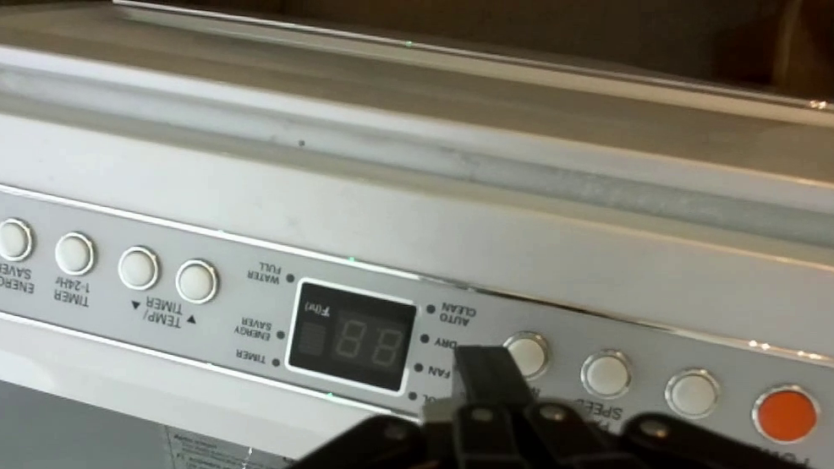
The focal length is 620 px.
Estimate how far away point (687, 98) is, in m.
0.302
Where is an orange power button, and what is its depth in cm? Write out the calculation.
Pixel: (784, 413)
Opposite edges: (774, 391), (799, 440)
Size in pixels = sqrt((799 - 774)^2 + (440 - 391)^2) = 55 px
Physical size: about 1.6 cm
Depth = focal length * physical size / size in pixels = 620 * 1.6 / 55 = 18.0 cm
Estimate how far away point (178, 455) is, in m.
0.268
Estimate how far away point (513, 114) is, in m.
0.225
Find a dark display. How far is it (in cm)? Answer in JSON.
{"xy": [353, 336], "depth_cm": 21.0}
